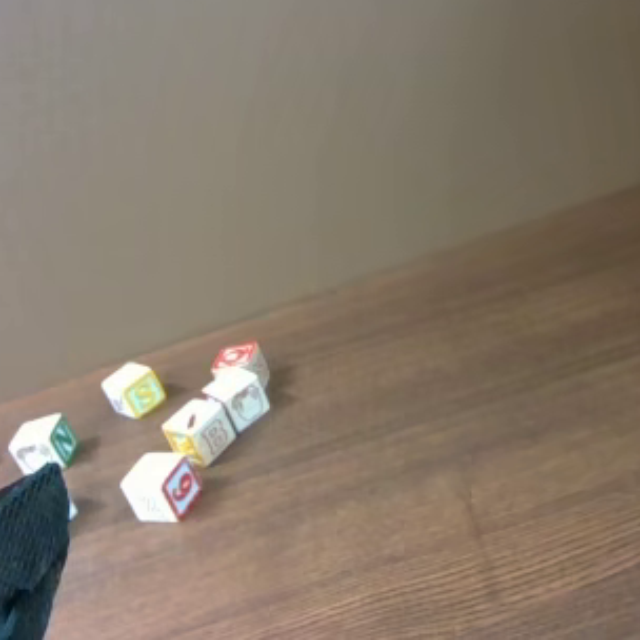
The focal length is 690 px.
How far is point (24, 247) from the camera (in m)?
0.58
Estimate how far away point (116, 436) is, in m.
0.51
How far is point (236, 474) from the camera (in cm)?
42.9
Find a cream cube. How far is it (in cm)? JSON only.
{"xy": [158, 485], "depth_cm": 39.7}
